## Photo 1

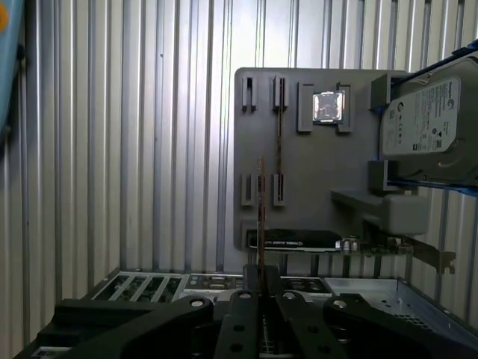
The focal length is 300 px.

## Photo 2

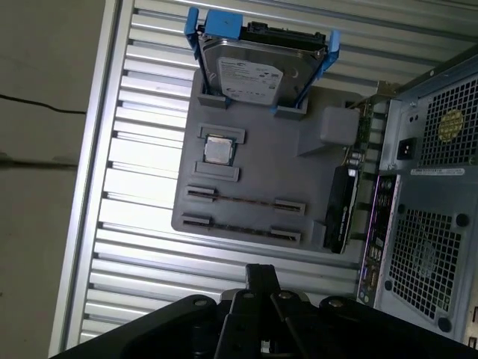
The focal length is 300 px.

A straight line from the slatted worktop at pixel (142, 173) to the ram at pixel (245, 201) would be fourteen centimetres long.
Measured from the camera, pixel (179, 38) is thirty-eight centimetres away.
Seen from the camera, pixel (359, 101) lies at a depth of twenty-nine centimetres.
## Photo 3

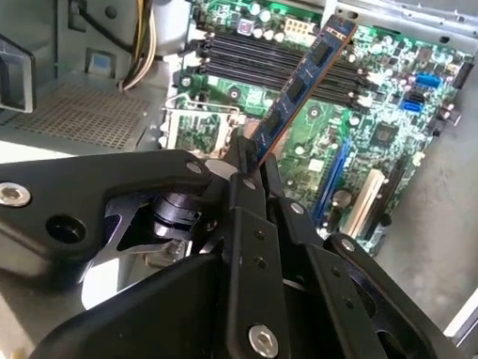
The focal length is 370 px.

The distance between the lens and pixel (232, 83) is thirty-three centimetres.
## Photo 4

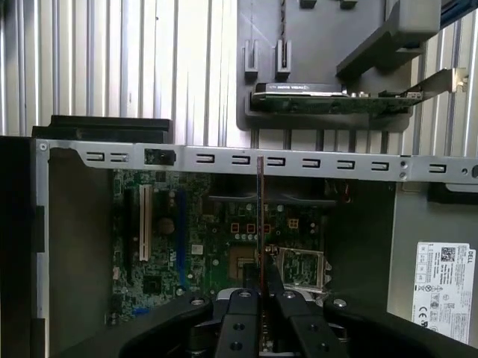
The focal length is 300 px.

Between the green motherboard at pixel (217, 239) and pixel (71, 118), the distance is twenty centimetres.
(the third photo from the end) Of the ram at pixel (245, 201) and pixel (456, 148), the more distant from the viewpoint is the ram at pixel (245, 201).
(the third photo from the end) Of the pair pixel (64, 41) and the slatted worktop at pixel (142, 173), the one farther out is pixel (64, 41).
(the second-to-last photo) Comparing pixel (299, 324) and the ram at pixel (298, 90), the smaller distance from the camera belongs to pixel (299, 324).
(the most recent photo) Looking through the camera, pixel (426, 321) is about twenty-one centimetres away.
